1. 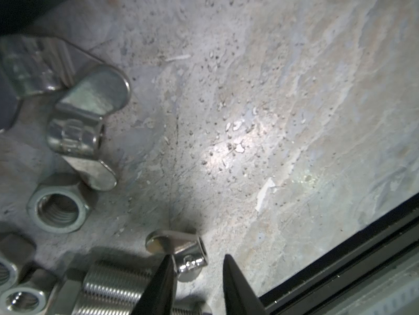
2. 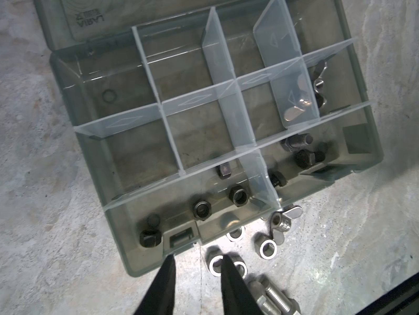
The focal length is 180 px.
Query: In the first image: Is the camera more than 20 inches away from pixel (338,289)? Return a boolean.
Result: False
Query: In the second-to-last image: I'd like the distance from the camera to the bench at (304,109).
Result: 4.2 inches.
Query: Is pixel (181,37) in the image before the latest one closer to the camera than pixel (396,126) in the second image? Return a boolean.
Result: True
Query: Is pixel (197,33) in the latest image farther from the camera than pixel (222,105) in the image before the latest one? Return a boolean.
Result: True
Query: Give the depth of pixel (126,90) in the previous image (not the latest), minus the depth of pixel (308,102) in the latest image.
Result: -4.9 inches.
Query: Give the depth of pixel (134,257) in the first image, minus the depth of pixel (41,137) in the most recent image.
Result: -2.8 inches.
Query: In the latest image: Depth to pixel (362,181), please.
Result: 10.6 inches.
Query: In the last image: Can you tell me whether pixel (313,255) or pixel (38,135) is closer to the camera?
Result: Pixel (38,135).
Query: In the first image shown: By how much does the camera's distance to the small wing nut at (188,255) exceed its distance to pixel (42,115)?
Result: 0.9 inches.
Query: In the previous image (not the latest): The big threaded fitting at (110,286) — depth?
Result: 3.5 inches.
